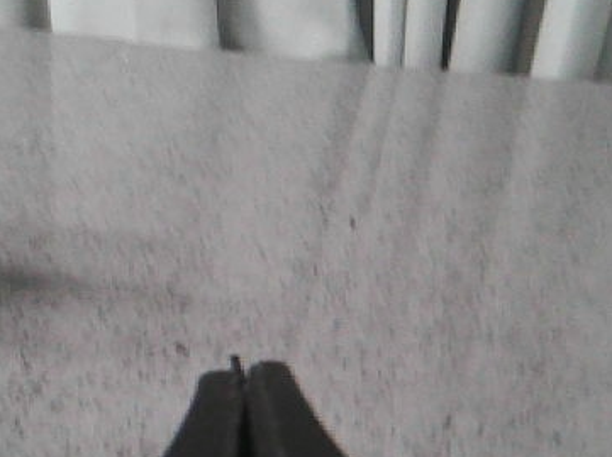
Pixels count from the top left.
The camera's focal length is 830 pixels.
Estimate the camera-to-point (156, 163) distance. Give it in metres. 0.418
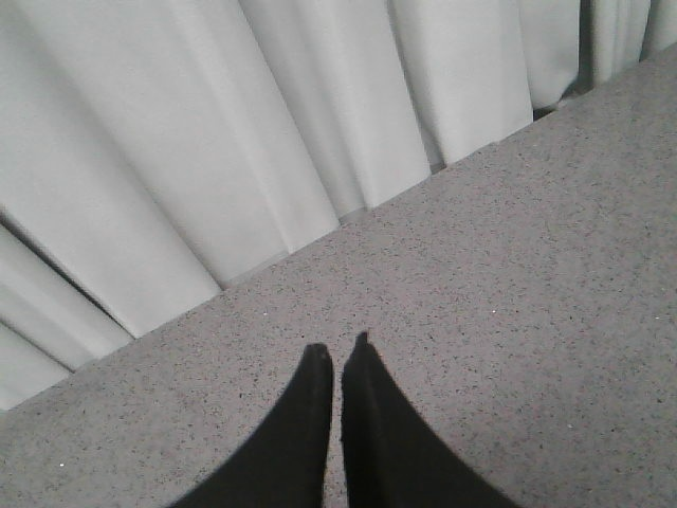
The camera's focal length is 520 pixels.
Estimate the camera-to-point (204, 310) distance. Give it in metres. 0.583
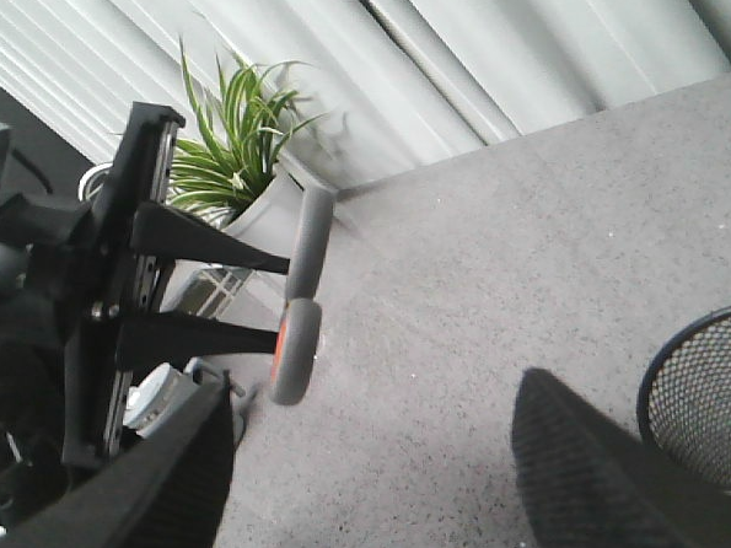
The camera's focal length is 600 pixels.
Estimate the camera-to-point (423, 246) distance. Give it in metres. 0.788
